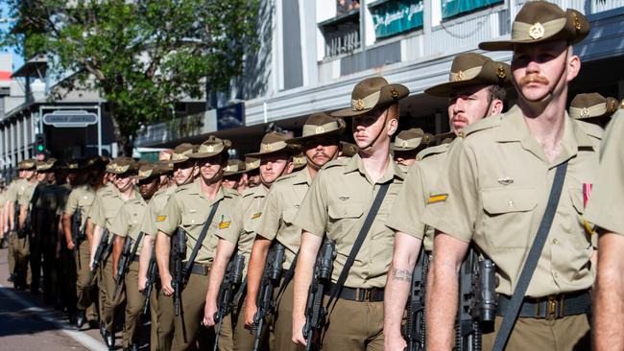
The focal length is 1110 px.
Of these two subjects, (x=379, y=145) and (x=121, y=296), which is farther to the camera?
(x=121, y=296)

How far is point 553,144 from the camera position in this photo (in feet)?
13.7

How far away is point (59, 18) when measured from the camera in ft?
92.2

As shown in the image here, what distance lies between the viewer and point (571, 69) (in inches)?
164

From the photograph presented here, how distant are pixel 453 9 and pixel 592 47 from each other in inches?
376

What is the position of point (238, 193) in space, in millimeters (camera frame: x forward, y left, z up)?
(10234, 674, -163)

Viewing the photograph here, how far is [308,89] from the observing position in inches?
813

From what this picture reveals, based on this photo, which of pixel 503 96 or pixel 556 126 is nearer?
pixel 556 126

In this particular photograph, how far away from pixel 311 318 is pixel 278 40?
79.6 feet

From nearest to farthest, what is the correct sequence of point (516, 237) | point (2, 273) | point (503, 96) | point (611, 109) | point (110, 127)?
1. point (516, 237)
2. point (503, 96)
3. point (611, 109)
4. point (2, 273)
5. point (110, 127)

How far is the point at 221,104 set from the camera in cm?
3675

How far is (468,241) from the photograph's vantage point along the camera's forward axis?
411cm

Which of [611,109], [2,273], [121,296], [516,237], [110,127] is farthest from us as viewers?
[110,127]

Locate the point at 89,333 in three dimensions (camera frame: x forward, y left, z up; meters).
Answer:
(13.90, 2.77, -1.97)

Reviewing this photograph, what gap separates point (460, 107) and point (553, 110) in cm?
158

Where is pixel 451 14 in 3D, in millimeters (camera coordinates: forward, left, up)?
(21938, -2749, 3165)

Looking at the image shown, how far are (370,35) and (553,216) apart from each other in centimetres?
2166

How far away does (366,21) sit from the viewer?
2533cm

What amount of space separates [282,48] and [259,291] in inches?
889

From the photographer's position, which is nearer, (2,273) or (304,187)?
(304,187)

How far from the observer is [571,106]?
24.8 feet

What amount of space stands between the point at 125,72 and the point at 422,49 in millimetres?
7708

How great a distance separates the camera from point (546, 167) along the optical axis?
13.5 ft
